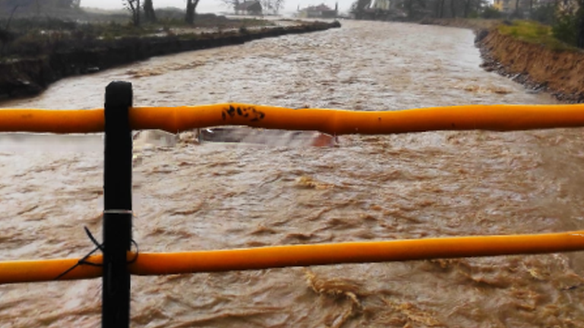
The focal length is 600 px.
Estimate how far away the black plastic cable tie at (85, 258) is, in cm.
150.8
